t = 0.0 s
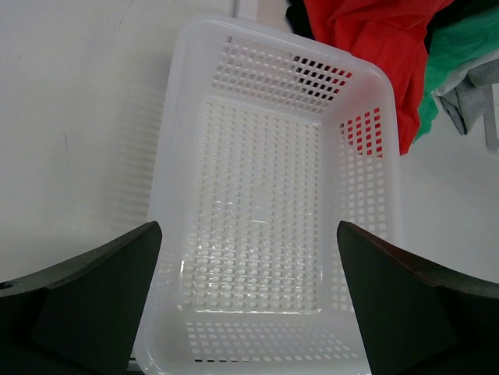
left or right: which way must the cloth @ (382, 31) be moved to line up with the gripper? left
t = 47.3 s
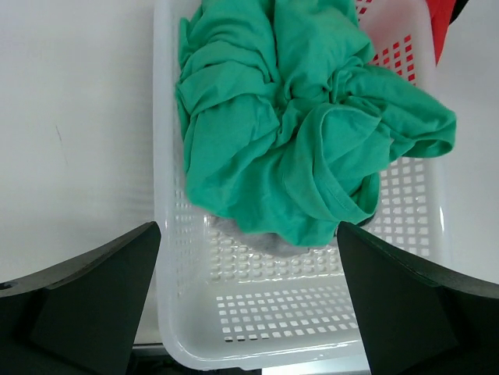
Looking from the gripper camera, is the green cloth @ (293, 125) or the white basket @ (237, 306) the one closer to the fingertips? the green cloth
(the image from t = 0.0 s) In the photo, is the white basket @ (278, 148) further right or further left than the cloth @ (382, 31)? left
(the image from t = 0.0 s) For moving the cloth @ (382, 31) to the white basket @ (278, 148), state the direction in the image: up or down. down
